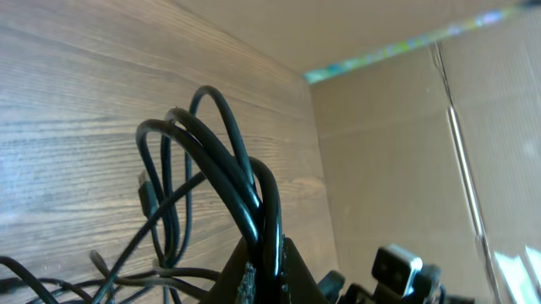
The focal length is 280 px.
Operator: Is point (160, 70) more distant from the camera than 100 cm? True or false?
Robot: false
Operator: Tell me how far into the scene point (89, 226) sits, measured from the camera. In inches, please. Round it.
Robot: 14
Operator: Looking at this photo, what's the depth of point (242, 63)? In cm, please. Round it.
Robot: 71
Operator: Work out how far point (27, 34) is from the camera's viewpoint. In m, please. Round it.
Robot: 0.33
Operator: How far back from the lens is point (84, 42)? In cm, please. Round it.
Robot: 38
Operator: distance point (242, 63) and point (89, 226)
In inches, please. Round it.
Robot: 20
